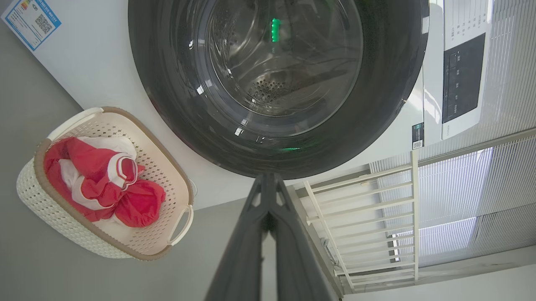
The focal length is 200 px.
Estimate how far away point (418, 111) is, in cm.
41.0
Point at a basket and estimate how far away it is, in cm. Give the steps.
Location: (109, 245)
Edges: (52, 132), (169, 250)
Apparent size = √((169 - 52)² + (250 - 132)²) = 166 px
True size ≈ 28.0 cm
Distance from the camera = focal length · true size / apparent size = 200 · 28.0 / 166 = 33.7 cm
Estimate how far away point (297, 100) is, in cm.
43.6
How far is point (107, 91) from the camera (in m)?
0.424
